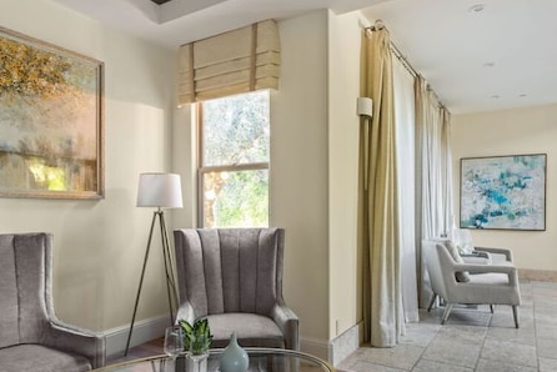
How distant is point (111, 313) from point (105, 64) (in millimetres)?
2055

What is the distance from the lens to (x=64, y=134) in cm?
299

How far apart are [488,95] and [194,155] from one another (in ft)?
15.7

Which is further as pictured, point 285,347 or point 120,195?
point 120,195

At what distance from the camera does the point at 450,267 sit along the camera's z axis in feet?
13.8

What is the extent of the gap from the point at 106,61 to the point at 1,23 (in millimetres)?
799

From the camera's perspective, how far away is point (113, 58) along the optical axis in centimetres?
342

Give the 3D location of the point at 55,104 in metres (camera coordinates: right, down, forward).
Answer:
(-1.62, -0.59, 2.94)

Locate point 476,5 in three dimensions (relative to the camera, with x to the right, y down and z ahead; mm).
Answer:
(1661, -1509, 3611)

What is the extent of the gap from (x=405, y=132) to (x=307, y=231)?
2.10 metres

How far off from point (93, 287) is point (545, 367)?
3524mm

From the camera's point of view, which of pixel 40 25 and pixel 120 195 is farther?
pixel 120 195

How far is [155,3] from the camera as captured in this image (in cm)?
342

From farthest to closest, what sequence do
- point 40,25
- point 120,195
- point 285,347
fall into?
point 120,195 > point 40,25 > point 285,347

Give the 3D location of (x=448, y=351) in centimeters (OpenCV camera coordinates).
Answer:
(142, 139, 337)

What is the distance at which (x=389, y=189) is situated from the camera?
12.1ft

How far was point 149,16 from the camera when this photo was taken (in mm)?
3296

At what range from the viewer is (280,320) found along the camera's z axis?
2532 mm

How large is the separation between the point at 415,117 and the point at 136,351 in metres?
4.02

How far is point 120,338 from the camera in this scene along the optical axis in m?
3.26

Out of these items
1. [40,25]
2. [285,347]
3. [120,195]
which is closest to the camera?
[285,347]

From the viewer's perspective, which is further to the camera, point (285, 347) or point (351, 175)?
point (351, 175)

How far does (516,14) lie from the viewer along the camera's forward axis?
3.80 meters
